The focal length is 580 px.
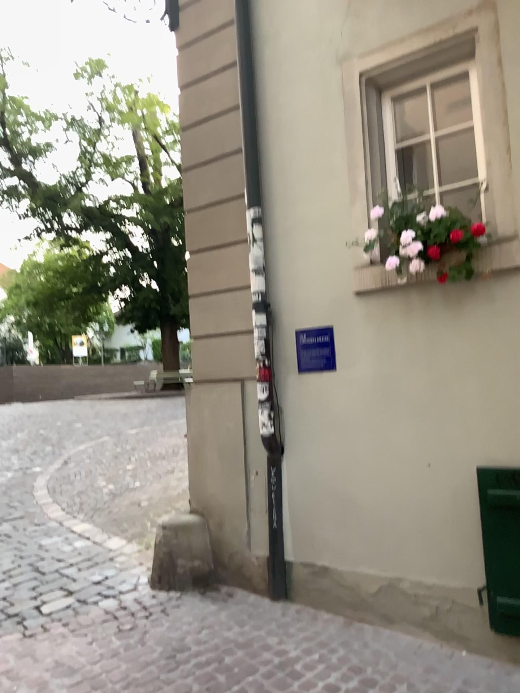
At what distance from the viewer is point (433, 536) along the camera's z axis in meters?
3.17

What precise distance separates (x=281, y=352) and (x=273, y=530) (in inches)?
45.6

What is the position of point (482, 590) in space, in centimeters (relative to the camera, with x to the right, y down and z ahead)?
(114, 127, 298)

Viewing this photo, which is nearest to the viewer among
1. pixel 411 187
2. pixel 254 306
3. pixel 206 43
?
pixel 411 187

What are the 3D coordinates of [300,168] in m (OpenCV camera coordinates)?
(0.26, -1.14, 3.74)

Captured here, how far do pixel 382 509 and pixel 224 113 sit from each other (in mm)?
2839

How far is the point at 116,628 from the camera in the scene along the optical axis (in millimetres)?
3322

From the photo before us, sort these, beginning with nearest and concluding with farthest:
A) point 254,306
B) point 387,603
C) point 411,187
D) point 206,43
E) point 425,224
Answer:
point 425,224
point 387,603
point 411,187
point 254,306
point 206,43

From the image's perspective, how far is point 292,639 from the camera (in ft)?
10.4

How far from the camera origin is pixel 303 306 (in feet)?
12.1

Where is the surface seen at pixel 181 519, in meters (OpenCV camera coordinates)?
(-0.57, 1.25, 4.13)

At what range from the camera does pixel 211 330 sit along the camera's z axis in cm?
411

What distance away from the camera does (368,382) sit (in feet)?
11.2

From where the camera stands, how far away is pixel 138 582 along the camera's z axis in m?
3.94

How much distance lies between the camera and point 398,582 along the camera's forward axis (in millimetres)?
3273

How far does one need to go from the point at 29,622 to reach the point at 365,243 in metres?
3.01

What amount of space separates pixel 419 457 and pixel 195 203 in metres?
2.38

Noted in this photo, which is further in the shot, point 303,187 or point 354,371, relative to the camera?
point 303,187

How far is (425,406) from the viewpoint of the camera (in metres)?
3.22

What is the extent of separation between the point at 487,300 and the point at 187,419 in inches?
86.9

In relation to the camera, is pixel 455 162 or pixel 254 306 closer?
pixel 455 162

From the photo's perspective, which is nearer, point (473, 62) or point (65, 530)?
point (473, 62)

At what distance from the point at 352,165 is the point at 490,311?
4.01 feet
